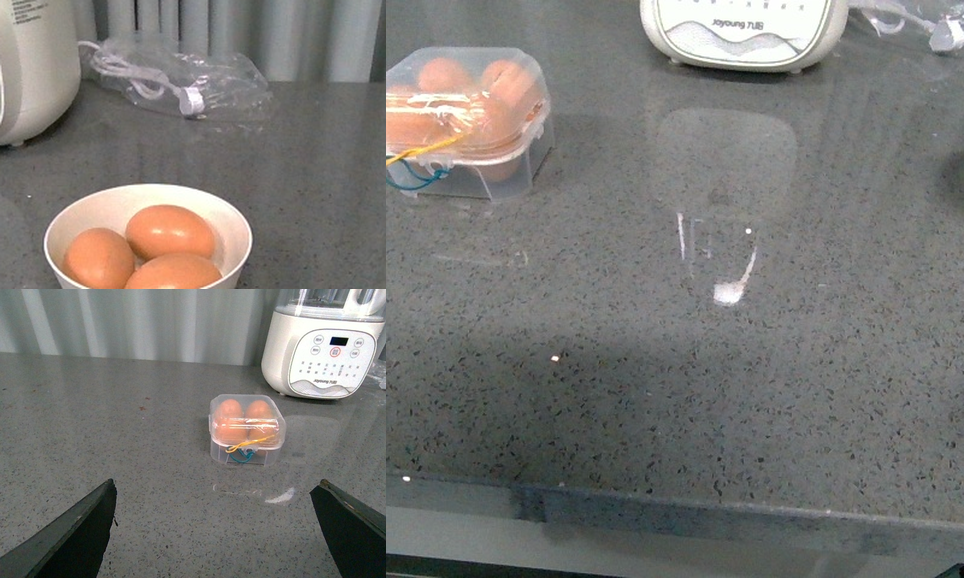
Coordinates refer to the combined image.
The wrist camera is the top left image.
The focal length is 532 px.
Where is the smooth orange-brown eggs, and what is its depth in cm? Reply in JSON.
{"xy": [169, 231], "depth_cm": 32.4}
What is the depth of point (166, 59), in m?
0.650
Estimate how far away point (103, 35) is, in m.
0.718
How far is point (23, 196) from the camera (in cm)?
44.3
